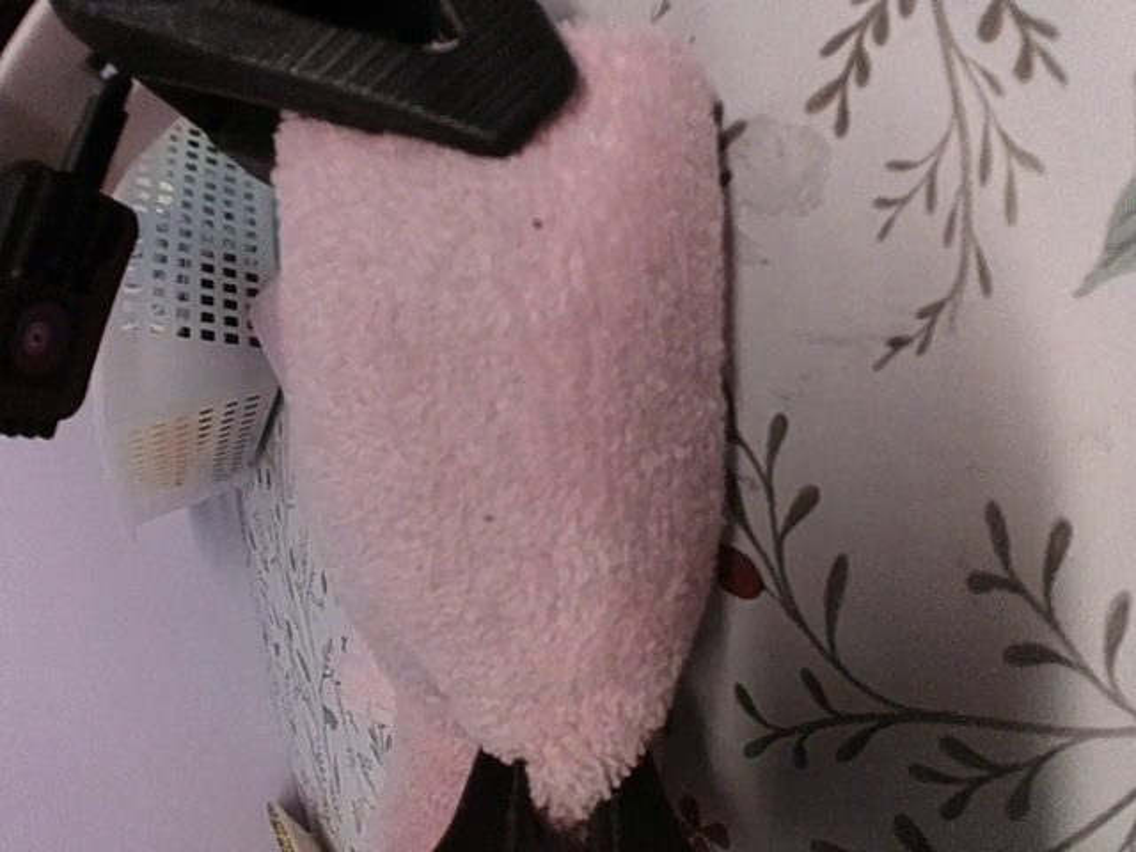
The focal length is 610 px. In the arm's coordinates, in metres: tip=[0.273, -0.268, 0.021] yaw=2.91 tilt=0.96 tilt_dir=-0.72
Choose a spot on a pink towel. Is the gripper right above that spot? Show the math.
Pink towel: at (490, 332)
Where the gripper would land: (644, 689)
Gap right in the picture ≈ 0.013 m, after correcting for the viewing angle (in raw pixels, the point is left of the landing spot)
Gap up in the picture ≈ 0.063 m
Picture right, in the arm's axes = (cos(yaw), sin(yaw)) = (cos(2.91), sin(2.91)) = (-0.973, 0.230)
Picture up, in the arm's axes = (-sin(yaw), cos(yaw)) = (-0.230, -0.973)
Move = gap right × picture right + gap up × picture up = 0.013 × (-0.973, 0.230) + 0.063 × (-0.230, -0.973) = (-0.027, -0.058) m
New position = tip + move = (0.273, -0.268) + (-0.027, -0.058) = (0.246, -0.326) m
Distance to move = √((-0.027)² + (-0.058)²) = 0.064 m
Lined up (within 0.02 m)? 0.064 ≥ 0.02, so no
